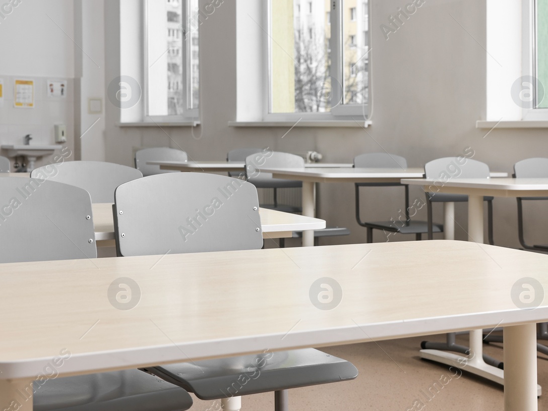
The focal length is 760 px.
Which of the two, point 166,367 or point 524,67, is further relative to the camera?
point 524,67

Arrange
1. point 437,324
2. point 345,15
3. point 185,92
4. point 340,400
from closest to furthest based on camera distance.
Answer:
1. point 437,324
2. point 340,400
3. point 345,15
4. point 185,92

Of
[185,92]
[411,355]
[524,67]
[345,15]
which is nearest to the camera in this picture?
[411,355]

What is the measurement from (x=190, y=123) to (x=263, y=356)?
5706 millimetres

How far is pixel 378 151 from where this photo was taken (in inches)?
208

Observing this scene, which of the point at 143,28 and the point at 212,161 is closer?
the point at 212,161

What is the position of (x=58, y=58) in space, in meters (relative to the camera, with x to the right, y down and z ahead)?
(-2.38, -1.63, 8.22)

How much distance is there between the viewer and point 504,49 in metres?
4.60

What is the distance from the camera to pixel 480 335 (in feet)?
9.89

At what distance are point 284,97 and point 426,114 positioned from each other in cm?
186

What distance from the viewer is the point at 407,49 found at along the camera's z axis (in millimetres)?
5039

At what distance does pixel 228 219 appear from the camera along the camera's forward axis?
73.8 inches

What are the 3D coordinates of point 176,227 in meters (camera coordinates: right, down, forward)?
(-0.24, 0.05, 1.81)

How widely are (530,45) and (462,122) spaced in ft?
1.96

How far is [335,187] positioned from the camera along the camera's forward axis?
18.4ft

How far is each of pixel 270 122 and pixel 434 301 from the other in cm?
525

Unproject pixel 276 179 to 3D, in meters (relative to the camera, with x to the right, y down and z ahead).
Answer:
(0.01, -0.17, 4.95)

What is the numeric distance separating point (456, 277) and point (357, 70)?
4583mm

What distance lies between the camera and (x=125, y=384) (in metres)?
1.40

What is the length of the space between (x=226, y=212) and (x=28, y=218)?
0.49 meters

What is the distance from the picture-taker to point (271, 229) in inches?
76.5

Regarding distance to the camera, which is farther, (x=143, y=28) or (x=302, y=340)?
(x=143, y=28)

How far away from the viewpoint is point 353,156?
18.0ft
